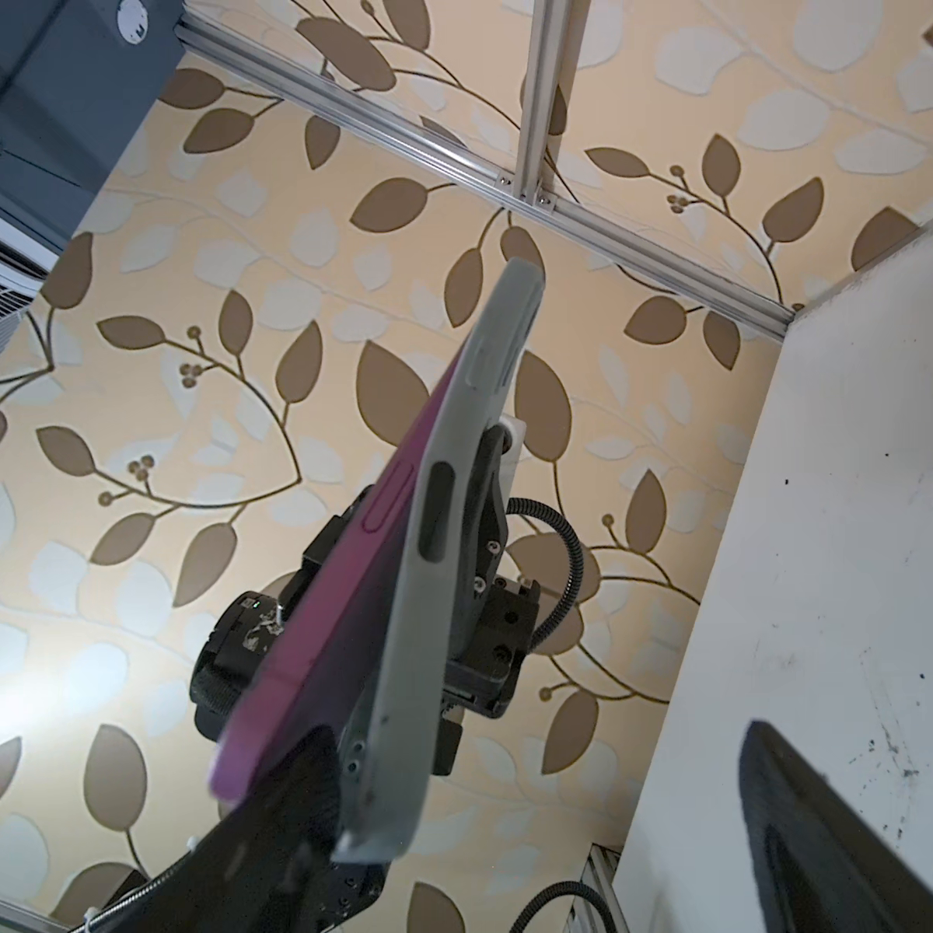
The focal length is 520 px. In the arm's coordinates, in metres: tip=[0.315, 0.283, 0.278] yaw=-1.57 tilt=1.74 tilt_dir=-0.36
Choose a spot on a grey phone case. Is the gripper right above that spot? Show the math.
Grey phone case: pixel (421, 646)
Spot straight below the gripper: (534, 753)
Error right in the picture: about 0.010 m (measured in the arm's xy plane; from this camera angle, the point appears left of the landing spot)
Error up in the picture: about -0.002 m
Picture right, in the arm's axes = (cos(yaw), sin(yaw)) = (cos(-1.57), sin(-1.57)) = (0.001, -1.000)
Picture up, in the arm's axes = (-sin(yaw), cos(yaw)) = (1.000, 0.001)
Move = error right * picture right + error up * picture up = 0.010 * (0.001, -1.000) + (-0.002) * (1.000, 0.001) = (-0.002, -0.010) m
Target = tip + move = (0.315, 0.283) + (-0.002, -0.010) = (0.313, 0.273) m
Distance to move = sqrt((-0.002)^2 + (-0.010)^2) = 0.010 m
Lined up (within 0.02 m)? 0.010 < 0.02, so yes
